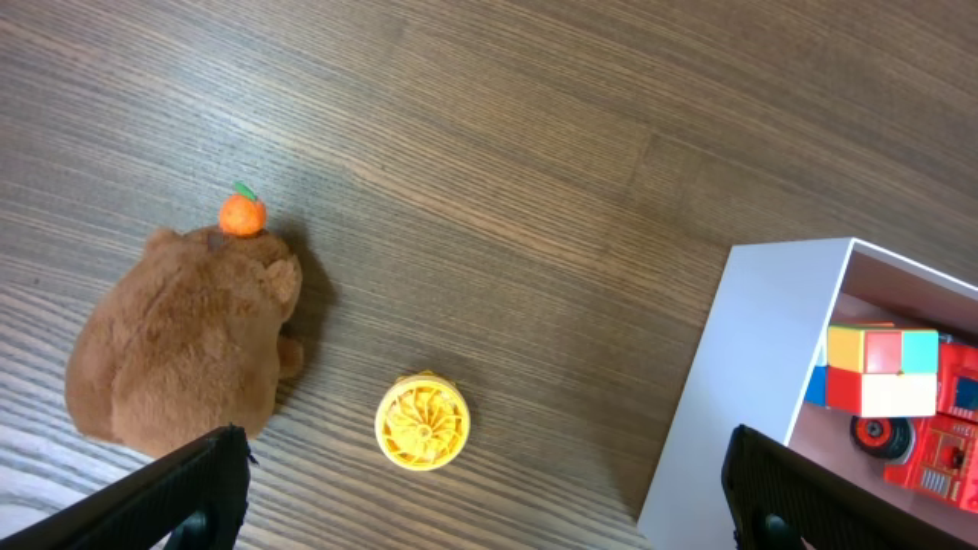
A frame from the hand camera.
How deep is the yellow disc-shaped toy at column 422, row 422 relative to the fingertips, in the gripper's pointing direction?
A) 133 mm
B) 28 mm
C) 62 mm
A
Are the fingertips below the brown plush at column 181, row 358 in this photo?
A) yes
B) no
A
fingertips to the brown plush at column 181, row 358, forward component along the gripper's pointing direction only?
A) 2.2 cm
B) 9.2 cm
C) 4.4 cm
B
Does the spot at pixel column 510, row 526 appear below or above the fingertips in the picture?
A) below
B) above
A
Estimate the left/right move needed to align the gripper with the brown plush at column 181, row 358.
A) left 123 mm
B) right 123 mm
A
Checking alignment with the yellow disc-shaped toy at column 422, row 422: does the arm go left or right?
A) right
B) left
B
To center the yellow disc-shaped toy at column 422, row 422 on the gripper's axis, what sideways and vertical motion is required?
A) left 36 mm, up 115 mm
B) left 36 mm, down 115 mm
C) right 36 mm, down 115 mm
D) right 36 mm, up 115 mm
B
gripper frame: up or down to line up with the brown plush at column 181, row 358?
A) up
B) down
B
